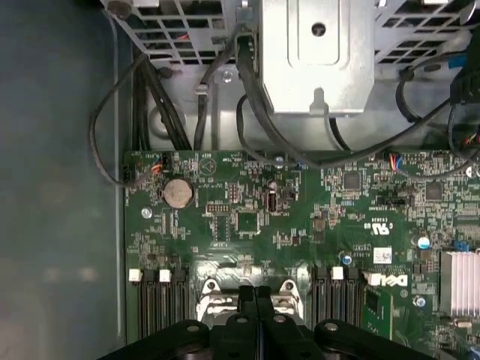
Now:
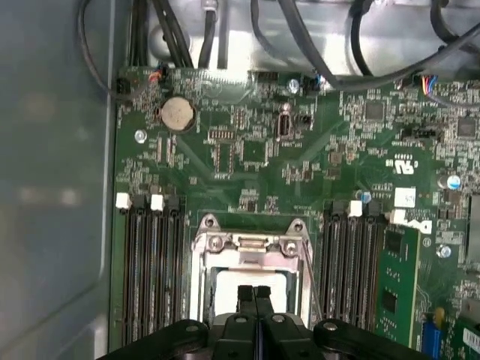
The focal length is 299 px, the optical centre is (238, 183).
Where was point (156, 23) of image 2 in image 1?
[154, 105]
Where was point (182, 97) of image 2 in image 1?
[181, 177]
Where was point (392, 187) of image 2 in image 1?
[371, 247]
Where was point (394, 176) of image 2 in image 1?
[372, 237]
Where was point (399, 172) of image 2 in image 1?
[376, 233]
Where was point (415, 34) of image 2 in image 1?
[386, 106]
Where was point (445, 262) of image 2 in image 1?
[420, 310]
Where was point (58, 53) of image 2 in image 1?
[76, 171]
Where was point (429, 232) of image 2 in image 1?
[405, 284]
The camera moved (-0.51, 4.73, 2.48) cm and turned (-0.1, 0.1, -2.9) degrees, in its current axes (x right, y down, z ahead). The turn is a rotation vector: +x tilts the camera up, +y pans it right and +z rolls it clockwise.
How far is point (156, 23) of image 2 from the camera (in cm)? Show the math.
In image 1: (154, 105)
Lens distortion: small
Corrected for the turn = (154, 105) rotated by (0.1, -0.1, 2.9) degrees = (157, 100)
Disparity in y = 100 − 23 = 77 px
Pixels from centre = 100 − 183 = -83 px
Depth = (focal length × move down − pixels from centre × move ahead) ÷ disparity = (299 × 4.73 − (-83) × 2.48) ÷ 77 = (1414.27 − (-205.84)) ÷ 77 = 1620.11 ÷ 77 = 21.0 cm
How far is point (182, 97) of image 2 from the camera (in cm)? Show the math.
In image 1: (181, 177)
Lens distortion: small
Corrected for the turn = (181, 177) rotated by (0.1, -0.1, 2.9) degrees = (181, 174)
Disparity in y = 174 − 97 = 77 px
Pixels from centre = 174 − 183 = -9 px
Depth = (focal length × move down − pixels from centre × move ahead) ÷ disparity = (299 × 4.73 − (-9) × 2.48) ÷ 77 = (1414.27 − (-22.32)) ÷ 77 = 1436.59 ÷ 77 = 18.7 cm
